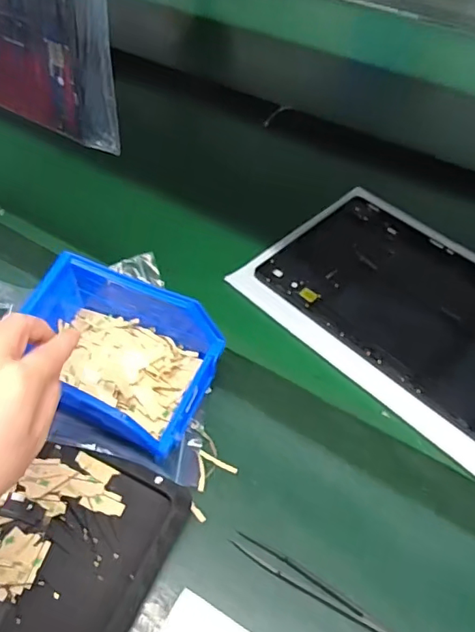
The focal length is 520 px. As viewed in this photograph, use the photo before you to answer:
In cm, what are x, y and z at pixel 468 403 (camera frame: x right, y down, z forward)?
(17.5, 7.4, 44.8)

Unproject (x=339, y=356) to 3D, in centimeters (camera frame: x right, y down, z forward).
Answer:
(8.1, 3.9, 46.8)

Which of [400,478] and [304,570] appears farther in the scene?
[400,478]

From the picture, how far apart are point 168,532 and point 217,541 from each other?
3.9 centimetres

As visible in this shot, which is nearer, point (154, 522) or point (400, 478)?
point (154, 522)

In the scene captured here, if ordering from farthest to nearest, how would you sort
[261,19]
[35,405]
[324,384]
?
[261,19]
[324,384]
[35,405]

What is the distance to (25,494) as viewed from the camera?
0.335m

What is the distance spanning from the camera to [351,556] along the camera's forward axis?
34.8 centimetres

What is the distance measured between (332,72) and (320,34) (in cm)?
6.9

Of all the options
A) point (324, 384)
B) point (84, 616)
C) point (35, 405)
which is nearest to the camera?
point (35, 405)

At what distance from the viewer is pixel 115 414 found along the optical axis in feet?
1.121

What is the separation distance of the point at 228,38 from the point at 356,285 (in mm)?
708

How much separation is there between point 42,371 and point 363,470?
0.243 metres

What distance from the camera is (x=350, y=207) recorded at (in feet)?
1.880

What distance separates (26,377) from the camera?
245mm

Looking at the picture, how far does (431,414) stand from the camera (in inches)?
17.36

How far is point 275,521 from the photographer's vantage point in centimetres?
36.0

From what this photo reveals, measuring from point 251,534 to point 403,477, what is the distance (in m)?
0.117

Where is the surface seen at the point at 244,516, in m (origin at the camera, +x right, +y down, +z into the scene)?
(0.002, 0.144, 0.360)

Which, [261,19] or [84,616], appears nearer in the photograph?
[84,616]

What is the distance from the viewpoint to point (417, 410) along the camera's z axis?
0.443m

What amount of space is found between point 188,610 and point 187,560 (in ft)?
0.103

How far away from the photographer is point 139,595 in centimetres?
30.3
